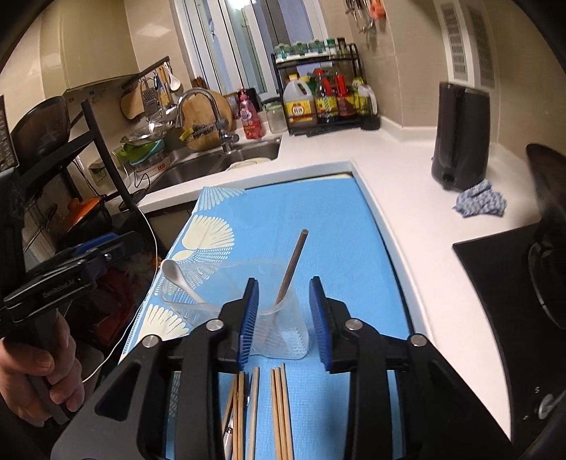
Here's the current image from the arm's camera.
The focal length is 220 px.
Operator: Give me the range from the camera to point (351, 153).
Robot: Maybe 635 millimetres.
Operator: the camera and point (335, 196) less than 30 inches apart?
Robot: yes
